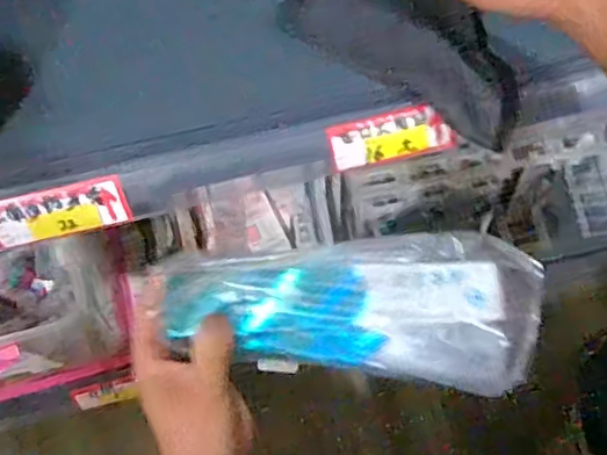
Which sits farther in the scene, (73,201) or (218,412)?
(73,201)

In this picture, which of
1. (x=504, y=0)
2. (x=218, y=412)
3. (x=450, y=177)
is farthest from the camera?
(x=450, y=177)

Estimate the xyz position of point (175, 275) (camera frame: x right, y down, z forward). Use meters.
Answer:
(-0.070, 0.026, 0.367)

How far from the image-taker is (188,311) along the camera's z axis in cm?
36.8

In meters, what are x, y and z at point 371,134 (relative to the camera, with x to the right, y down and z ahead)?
(0.048, -0.066, 0.461)

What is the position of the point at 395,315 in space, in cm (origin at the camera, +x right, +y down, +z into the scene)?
(5.5, 5.2, 39.2)

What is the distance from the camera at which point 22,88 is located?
1.558 ft

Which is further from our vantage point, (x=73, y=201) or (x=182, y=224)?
(x=182, y=224)

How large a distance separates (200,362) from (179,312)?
0.03 m

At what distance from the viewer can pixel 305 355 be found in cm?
38.9

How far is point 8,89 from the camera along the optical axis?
46.8 centimetres

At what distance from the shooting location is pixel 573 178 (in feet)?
2.63

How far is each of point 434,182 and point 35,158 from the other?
32.5 cm

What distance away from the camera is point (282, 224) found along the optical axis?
80.2cm

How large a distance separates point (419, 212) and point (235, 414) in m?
0.28

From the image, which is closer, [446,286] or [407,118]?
[446,286]

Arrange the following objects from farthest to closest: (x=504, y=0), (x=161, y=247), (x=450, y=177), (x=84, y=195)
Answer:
(x=161, y=247) → (x=450, y=177) → (x=84, y=195) → (x=504, y=0)

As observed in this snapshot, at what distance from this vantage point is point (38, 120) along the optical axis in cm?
48.7

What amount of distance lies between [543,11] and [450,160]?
0.24 m

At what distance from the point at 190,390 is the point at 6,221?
0.593 feet

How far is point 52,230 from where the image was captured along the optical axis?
462mm

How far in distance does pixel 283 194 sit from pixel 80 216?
39.2 centimetres

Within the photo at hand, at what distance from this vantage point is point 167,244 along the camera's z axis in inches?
30.98
